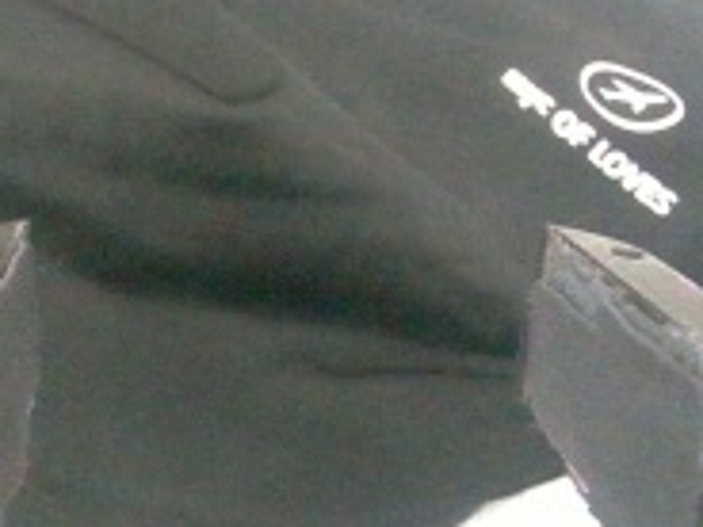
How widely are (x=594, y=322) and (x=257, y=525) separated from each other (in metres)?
0.094

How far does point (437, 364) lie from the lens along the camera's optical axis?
0.186 metres

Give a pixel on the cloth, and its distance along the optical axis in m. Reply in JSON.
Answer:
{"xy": [154, 70], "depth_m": 0.196}

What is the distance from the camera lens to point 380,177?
192 millimetres

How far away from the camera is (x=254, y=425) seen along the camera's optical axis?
6.85 inches

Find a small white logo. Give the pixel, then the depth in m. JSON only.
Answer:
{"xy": [597, 127], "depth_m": 0.212}

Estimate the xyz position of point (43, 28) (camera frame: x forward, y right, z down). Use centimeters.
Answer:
(19.7, -7.7, -5.9)

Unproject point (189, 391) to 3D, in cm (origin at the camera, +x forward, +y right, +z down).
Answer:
(17.5, -3.5, 2.7)

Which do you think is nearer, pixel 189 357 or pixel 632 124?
pixel 189 357

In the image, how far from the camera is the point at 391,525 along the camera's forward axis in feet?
0.544

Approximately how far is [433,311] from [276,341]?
35mm

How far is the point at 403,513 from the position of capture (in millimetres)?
167

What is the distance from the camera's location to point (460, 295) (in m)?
0.186

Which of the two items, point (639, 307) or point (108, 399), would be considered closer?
point (639, 307)

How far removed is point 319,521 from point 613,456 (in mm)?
87

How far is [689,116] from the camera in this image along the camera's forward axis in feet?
0.714

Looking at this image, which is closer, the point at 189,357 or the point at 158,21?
the point at 189,357

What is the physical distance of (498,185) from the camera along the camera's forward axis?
205 millimetres

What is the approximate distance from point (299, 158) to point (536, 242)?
0.057 meters
